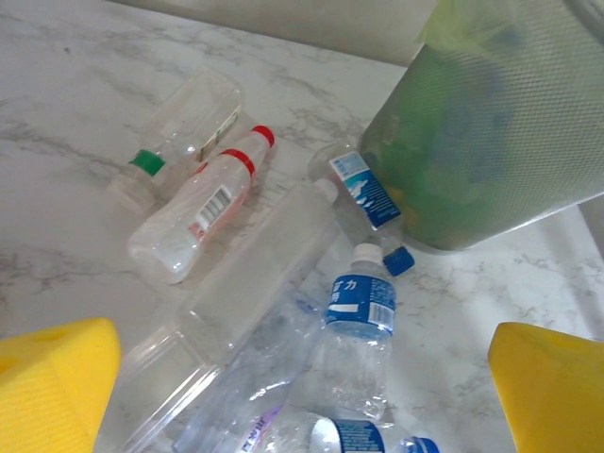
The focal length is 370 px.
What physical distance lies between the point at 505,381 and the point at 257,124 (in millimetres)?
411

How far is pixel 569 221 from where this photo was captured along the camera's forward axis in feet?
1.986

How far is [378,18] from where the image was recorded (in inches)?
21.71

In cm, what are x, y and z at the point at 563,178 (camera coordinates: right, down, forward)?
(21.2, -3.7, 29.5)

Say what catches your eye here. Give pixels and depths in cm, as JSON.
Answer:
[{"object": "blue-capped bottle", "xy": [364, 193], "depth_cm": 39.7}, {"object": "red-capped bottle", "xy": [202, 212], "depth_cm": 32.0}, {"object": "green-capped bottle", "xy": [185, 127], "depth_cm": 35.0}]

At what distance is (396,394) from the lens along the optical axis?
0.374 metres

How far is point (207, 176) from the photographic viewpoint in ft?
1.118

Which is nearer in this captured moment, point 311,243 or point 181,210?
point 181,210

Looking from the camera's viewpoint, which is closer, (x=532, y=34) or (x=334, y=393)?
(x=532, y=34)

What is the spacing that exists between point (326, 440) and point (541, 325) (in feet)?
1.114

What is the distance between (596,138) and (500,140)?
0.061 metres

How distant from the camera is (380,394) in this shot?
0.367 m

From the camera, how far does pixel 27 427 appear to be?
65 mm

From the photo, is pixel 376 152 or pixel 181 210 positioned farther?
pixel 376 152

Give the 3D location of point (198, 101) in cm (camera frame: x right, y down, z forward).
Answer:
(-10.1, -12.2, 36.3)

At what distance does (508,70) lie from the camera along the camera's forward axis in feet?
0.871

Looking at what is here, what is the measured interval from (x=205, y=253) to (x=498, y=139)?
0.280m

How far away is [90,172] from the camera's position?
35.5 centimetres
